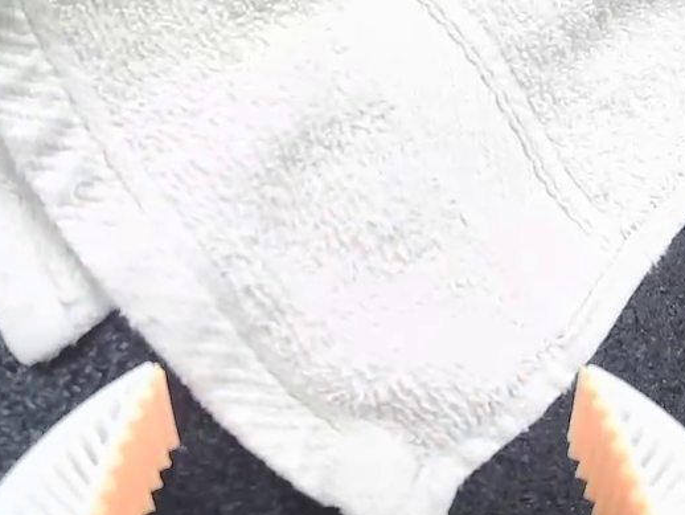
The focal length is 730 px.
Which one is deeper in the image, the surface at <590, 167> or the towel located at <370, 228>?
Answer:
surface at <590, 167>
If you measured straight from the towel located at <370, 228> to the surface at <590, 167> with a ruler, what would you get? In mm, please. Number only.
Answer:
57
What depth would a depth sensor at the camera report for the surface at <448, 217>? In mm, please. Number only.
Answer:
140
